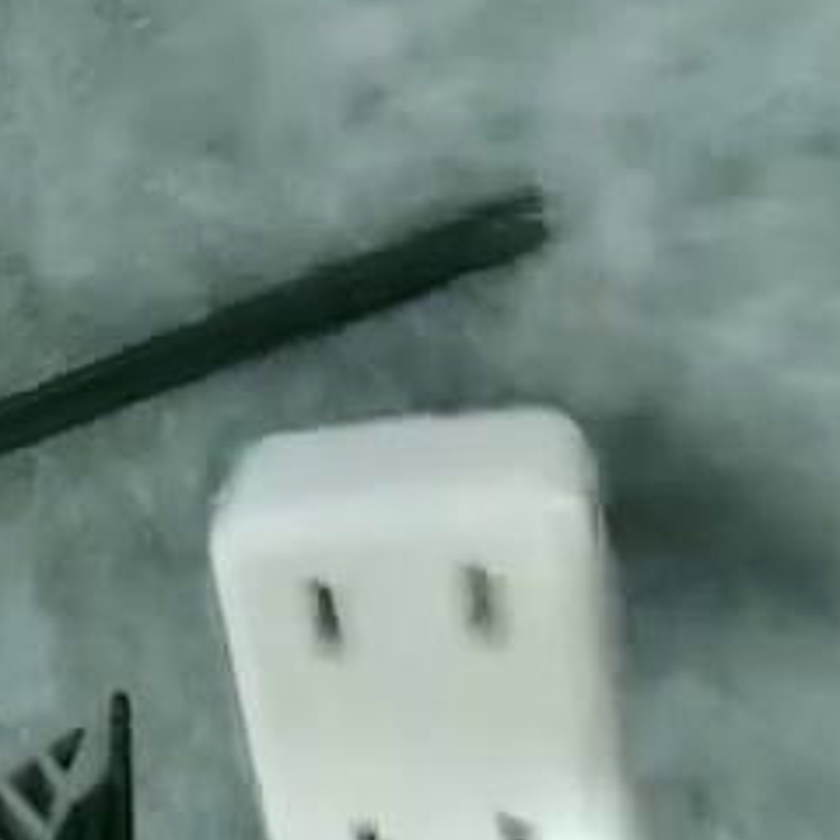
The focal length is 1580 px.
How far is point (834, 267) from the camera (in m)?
0.129
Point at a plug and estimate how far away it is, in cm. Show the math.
Location: (414, 572)
Edge pixels: (254, 762), (614, 711)
Span in the image = √((614 − 254)² + (762 − 711)²) = 364 px
True span ≈ 3.0 cm
Distance = focal length × true span ÷ span in the image = 1580 × 3.0 ÷ 364 = 13.0 cm
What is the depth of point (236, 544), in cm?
12.4
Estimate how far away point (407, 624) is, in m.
0.125
